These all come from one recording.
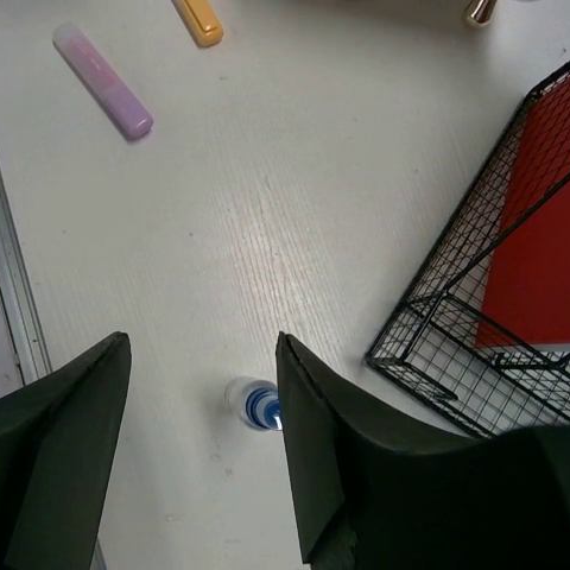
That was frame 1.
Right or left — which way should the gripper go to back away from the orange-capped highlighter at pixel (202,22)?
right
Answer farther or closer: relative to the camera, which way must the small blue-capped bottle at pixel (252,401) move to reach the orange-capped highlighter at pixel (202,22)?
farther
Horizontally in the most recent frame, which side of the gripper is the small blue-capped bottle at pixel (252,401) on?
right
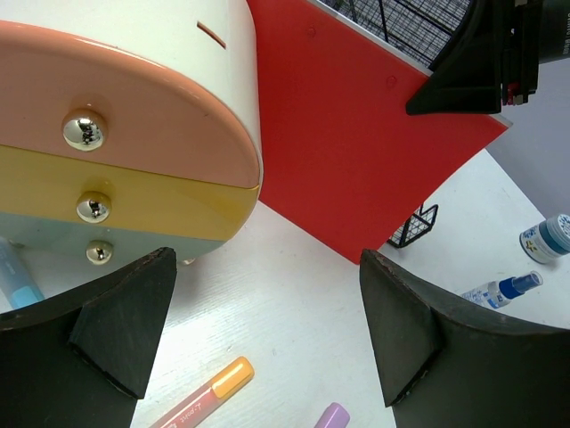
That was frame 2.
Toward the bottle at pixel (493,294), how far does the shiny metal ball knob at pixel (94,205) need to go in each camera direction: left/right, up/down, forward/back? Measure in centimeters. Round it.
39 centimeters to the right, 10 centimeters down, 18 centimeters forward
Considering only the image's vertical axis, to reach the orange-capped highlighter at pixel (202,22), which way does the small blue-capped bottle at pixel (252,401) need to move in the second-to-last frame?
up
